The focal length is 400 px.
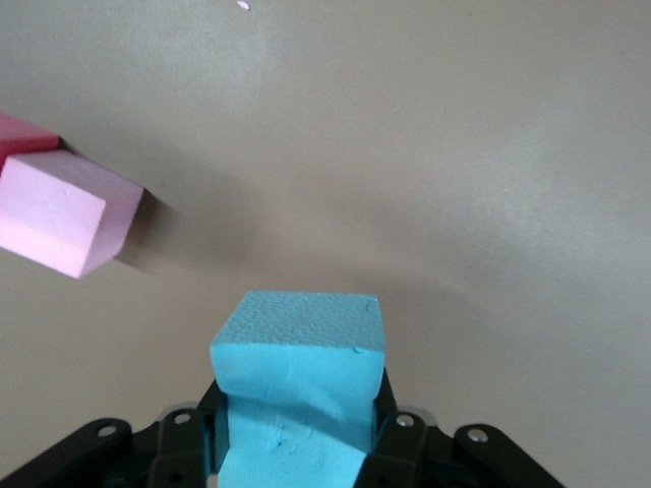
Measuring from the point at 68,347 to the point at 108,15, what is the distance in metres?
0.271

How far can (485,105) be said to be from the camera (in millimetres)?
289

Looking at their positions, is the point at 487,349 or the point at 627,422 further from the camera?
the point at 627,422

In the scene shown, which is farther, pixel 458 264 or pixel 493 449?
pixel 458 264

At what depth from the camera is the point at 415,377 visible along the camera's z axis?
35.9cm

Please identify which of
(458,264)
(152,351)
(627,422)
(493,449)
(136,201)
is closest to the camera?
(493,449)

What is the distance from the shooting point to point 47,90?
283 mm

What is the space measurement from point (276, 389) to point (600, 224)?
0.311 meters

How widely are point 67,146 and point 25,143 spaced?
35mm

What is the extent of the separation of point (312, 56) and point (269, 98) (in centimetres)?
4.3

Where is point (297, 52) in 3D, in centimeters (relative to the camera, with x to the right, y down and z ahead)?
(-2.2, -13.9, 27.7)

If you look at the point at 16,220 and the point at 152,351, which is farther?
the point at 152,351

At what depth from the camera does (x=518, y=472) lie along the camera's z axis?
0.303 ft

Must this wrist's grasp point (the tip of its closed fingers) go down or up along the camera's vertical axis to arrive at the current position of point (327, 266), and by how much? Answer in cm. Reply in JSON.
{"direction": "up", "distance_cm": 4.7}

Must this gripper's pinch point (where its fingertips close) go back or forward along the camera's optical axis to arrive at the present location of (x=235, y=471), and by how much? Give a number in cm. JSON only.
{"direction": "back", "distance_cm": 2.8}

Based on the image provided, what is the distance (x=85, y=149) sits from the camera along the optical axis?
296mm

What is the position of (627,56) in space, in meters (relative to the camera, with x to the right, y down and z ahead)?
(0.213, -0.137, 0.280)

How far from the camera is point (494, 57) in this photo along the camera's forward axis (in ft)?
0.917

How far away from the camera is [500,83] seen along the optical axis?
28.5cm

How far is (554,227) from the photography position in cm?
31.7

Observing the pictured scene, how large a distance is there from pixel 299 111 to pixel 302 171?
4.4 cm

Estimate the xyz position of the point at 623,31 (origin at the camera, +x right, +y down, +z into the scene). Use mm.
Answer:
(207, -153, 275)

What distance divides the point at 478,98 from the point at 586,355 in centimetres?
25.0

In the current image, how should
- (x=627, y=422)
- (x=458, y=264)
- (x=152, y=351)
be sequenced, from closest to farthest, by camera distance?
(x=458, y=264), (x=152, y=351), (x=627, y=422)

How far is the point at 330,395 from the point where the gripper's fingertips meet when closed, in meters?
0.041

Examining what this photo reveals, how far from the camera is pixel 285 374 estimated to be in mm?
126

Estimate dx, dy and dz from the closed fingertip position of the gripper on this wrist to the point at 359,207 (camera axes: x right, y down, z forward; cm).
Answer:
(3.5, -9.4, 14.7)
